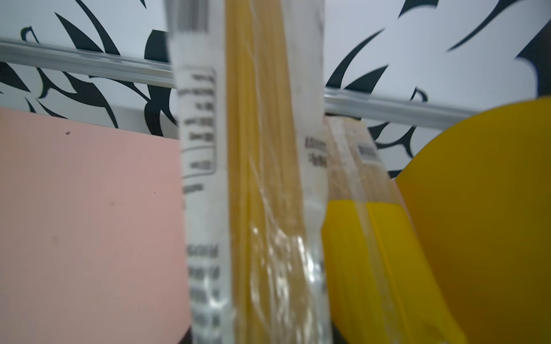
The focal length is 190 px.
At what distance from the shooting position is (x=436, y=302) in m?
0.116

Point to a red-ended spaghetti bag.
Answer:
(262, 178)

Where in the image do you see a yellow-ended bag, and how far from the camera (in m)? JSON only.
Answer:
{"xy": [363, 223], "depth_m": 0.147}

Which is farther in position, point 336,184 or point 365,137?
point 365,137

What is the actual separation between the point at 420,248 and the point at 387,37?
291 mm

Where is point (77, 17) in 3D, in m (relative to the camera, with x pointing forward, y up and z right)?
(0.318, 0.244, -0.308)

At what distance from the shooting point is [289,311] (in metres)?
0.063

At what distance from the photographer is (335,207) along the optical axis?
0.158 meters

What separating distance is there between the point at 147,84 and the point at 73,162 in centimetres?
25.6

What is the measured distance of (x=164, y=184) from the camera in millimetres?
188

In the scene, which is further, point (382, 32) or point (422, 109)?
point (422, 109)

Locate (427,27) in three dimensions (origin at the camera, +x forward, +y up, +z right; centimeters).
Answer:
(27.3, 19.4, 23.3)

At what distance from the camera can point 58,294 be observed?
126 millimetres

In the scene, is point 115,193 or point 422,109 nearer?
point 115,193

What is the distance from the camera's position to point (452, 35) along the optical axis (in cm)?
27.5

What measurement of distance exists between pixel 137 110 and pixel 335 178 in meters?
0.458

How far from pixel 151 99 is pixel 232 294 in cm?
45.8

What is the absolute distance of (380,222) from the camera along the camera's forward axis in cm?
15.0

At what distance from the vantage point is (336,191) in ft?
0.554
